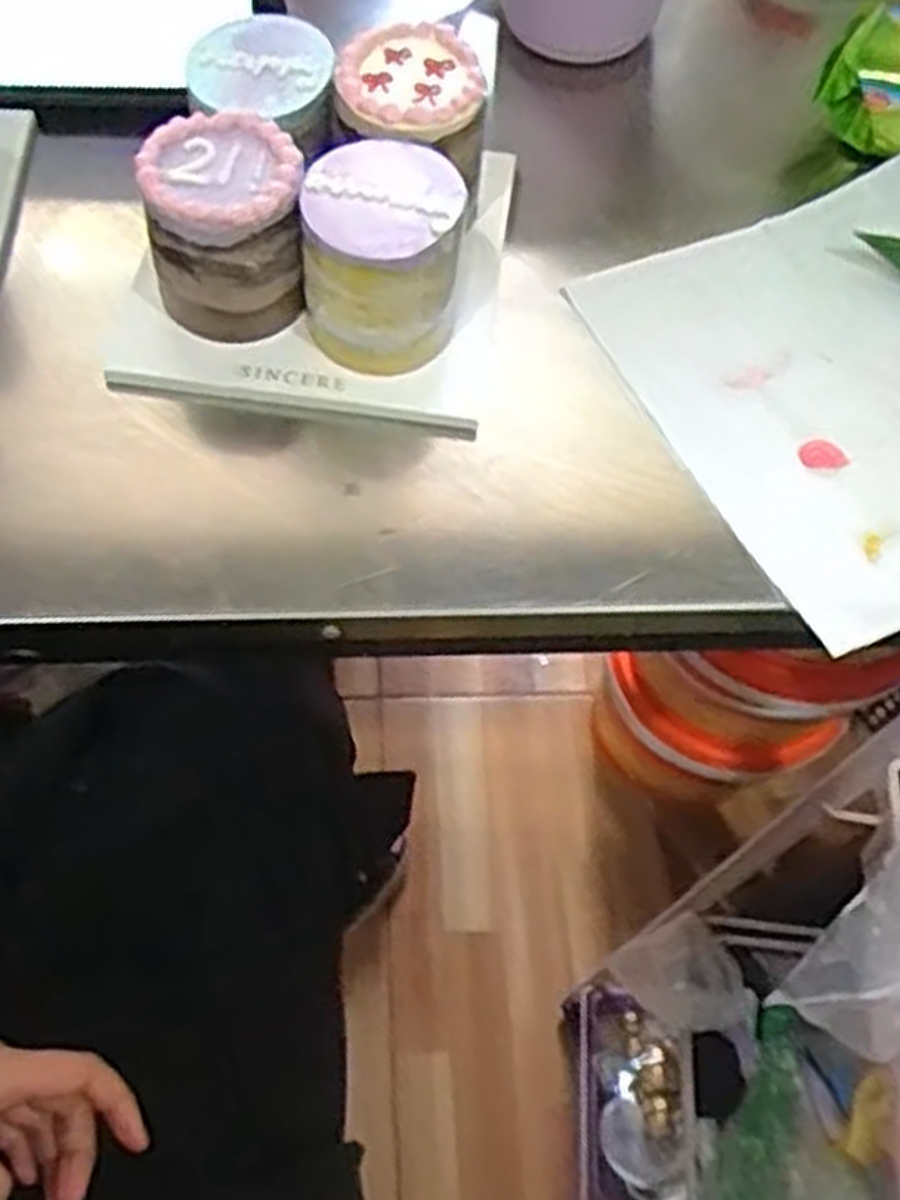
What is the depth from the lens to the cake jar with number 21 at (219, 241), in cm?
42.5
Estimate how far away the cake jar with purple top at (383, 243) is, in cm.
42.2
